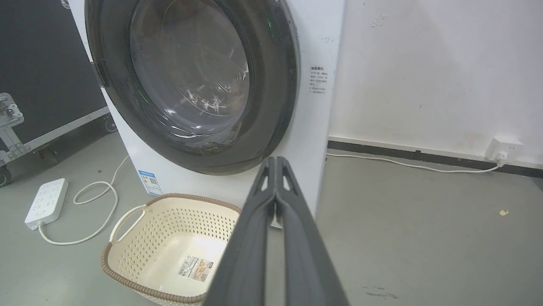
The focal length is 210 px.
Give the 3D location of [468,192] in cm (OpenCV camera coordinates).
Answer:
(76.1, 15.8, 75.9)

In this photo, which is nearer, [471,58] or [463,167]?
[471,58]

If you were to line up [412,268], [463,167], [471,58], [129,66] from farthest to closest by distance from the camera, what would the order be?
[463,167], [471,58], [412,268], [129,66]

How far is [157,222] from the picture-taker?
0.59 metres

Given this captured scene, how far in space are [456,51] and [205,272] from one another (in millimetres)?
1071

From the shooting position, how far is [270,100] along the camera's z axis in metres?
0.37

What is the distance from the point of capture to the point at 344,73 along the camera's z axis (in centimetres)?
84.3

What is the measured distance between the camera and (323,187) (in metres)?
0.82

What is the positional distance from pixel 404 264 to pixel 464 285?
0.14m

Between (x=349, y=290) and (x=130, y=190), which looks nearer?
(x=349, y=290)

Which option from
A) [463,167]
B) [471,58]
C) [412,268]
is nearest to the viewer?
[412,268]

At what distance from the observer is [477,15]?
2.040 feet

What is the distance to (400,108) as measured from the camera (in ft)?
2.77

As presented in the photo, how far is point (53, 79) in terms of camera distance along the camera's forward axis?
0.89 m

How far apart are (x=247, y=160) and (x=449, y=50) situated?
2.663 ft

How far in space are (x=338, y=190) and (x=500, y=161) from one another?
677mm

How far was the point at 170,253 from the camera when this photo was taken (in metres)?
0.59

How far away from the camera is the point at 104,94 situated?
0.55 m

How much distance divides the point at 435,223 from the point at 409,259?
0.622 ft

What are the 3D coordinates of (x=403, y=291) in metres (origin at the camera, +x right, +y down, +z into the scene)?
(0.335, 0.351, 0.499)

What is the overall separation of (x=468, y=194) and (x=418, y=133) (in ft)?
0.96

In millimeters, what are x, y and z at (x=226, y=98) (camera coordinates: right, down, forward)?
(-98, -119, 470)

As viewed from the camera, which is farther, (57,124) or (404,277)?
(57,124)
